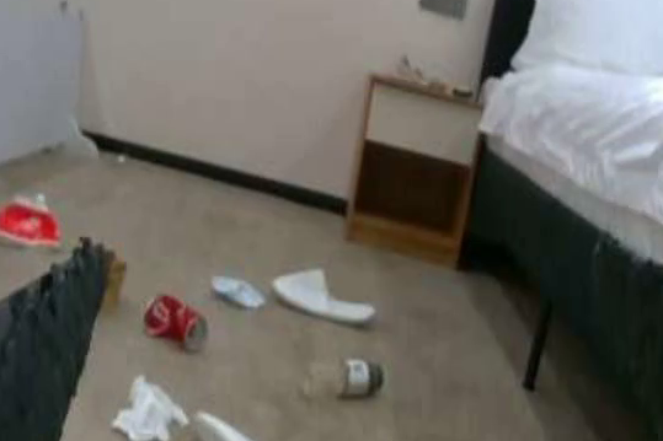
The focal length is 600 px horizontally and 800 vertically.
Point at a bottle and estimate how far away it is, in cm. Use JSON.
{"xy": [354, 378], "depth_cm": 117.0}
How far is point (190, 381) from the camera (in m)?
1.109
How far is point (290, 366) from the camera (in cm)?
125.2
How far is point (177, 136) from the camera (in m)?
2.426
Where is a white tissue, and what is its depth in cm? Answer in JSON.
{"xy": [154, 412], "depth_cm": 96.5}
